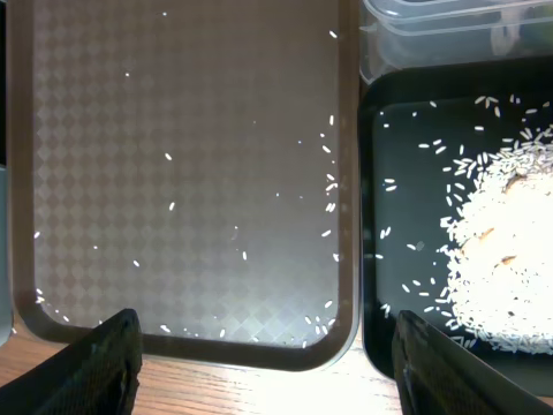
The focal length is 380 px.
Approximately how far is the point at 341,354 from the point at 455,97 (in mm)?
189

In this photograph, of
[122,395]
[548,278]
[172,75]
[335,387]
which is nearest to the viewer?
[122,395]

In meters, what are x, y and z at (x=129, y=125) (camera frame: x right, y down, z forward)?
(-0.122, -0.068, 0.304)

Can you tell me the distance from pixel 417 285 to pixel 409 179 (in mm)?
73

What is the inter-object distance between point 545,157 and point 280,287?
7.63 inches

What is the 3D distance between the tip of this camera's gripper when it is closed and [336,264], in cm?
18.1

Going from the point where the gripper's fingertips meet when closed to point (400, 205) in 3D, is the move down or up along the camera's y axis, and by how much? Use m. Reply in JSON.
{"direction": "up", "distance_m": 0.036}

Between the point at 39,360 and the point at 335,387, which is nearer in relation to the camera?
the point at 335,387

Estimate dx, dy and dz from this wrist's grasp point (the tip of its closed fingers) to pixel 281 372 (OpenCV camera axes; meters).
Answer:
(0.007, 0.084, 0.174)

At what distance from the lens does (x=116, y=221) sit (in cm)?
30.9

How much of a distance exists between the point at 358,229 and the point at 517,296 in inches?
4.27

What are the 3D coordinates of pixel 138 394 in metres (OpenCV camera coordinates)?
(-0.116, 0.158, 0.311)

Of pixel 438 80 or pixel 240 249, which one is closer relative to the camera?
pixel 438 80

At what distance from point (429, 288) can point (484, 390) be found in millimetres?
209

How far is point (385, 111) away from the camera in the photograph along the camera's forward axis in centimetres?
26.1

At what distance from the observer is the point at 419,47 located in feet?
0.816

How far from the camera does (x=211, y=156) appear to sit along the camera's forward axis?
289 millimetres

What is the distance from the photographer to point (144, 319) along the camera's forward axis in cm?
30.5

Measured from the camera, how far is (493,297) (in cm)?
24.8

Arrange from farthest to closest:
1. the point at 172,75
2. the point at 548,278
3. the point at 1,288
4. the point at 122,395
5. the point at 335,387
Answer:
1. the point at 1,288
2. the point at 172,75
3. the point at 335,387
4. the point at 548,278
5. the point at 122,395

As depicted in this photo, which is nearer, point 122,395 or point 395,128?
point 122,395

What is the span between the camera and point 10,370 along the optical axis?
342 mm

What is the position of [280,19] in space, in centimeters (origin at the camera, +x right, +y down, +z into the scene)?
(0.3, -13.9, 27.5)

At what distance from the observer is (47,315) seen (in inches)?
12.86

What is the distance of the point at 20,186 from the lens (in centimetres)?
32.4

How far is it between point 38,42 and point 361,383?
39.0cm

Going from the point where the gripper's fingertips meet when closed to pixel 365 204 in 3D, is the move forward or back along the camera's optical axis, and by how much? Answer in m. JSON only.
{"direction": "forward", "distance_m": 0.165}
